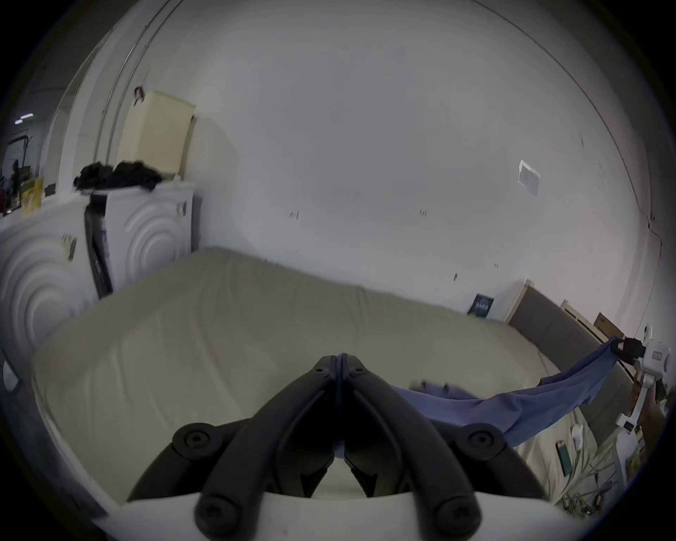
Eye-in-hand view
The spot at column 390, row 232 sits 39.6 in from the camera.
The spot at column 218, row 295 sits 24.1 in from the camera.
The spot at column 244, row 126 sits 33.5 in from the camera.
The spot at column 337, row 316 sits 28.5 in from the camera.
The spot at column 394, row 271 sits 42.4 in from the camera.
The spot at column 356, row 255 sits 41.8 in from the camera.
